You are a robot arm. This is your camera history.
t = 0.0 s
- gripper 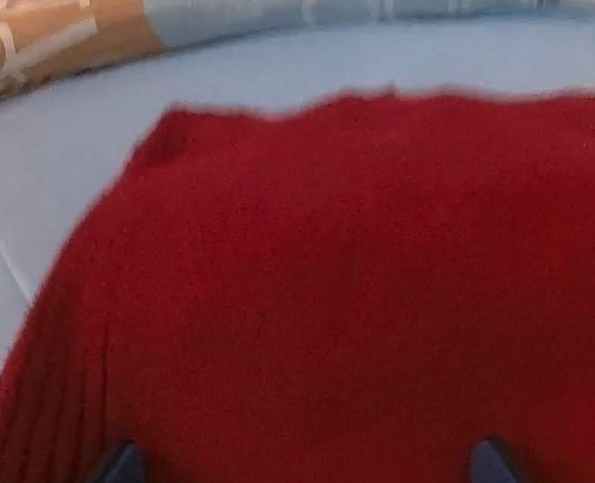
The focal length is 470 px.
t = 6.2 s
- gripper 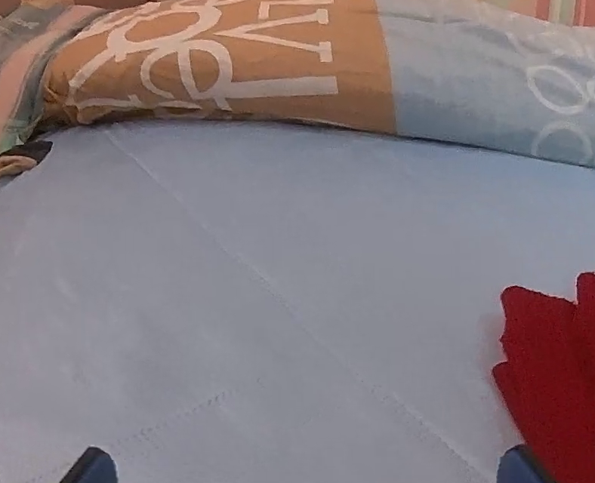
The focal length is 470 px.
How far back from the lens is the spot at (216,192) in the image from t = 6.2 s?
19.8 inches

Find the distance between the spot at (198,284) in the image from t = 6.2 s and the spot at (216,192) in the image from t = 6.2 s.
6.2 inches

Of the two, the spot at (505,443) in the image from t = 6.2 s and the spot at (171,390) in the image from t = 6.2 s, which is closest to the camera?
the spot at (505,443) in the image from t = 6.2 s

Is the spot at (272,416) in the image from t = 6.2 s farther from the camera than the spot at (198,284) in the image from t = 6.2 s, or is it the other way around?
the spot at (198,284) in the image from t = 6.2 s

